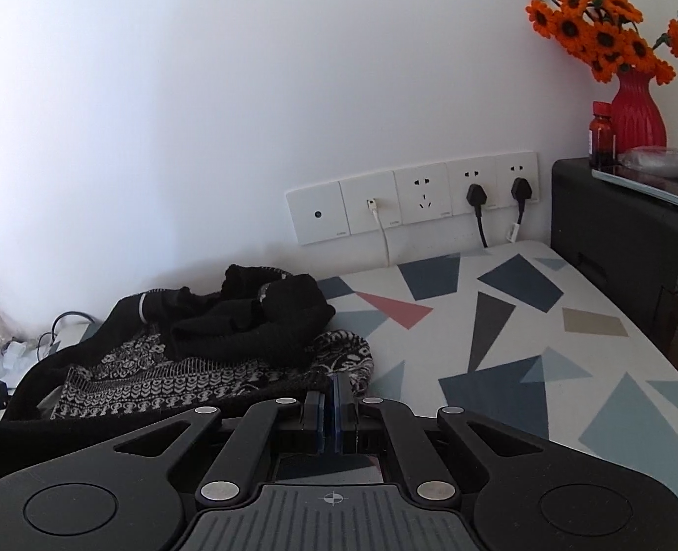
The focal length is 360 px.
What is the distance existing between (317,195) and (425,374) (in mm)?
333

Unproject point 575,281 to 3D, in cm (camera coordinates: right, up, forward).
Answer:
(34.7, -0.5, 45.7)

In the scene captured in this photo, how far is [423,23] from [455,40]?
56mm

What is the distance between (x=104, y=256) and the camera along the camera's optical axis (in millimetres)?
609

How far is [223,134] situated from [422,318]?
40.9cm

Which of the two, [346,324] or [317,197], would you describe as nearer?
[346,324]

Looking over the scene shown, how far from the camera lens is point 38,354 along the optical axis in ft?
1.896

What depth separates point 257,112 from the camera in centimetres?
52.2

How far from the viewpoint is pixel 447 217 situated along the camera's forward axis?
0.596m

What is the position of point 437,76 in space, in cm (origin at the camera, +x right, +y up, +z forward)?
(15.4, 31.0, 49.8)

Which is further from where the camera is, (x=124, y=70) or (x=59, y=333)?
(x=59, y=333)

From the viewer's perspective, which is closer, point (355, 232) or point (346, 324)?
point (346, 324)

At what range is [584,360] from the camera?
1.080 feet

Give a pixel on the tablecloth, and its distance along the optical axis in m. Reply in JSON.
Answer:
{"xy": [518, 347], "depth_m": 0.377}

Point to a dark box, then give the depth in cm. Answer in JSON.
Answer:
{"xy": [641, 239], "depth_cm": 33.4}

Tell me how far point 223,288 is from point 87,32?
0.542 m

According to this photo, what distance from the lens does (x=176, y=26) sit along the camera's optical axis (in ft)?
1.468

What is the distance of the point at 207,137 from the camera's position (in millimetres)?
534

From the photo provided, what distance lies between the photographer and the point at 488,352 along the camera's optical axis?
1.262 feet
